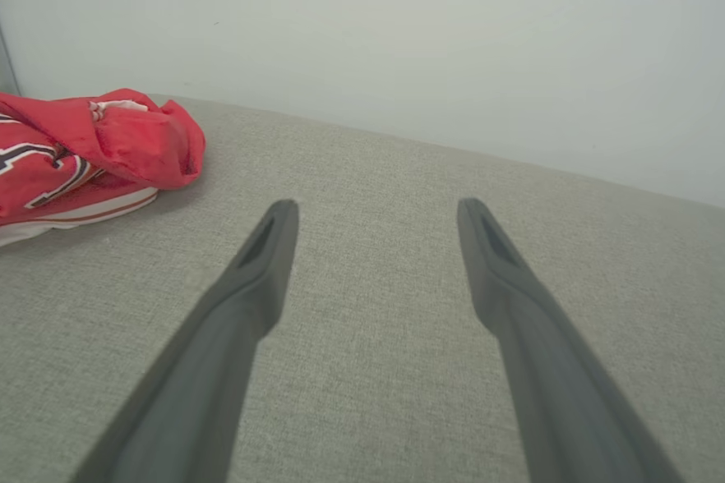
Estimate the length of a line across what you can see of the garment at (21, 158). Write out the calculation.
Real span ≈ 9.0 cm
Opposite edges: (1, 92), (45, 232)
Apparent span = √((45 - 1)² + (232 - 92)²) = 147 px
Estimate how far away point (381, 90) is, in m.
0.638
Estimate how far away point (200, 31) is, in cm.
62.4
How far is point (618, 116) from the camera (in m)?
0.611
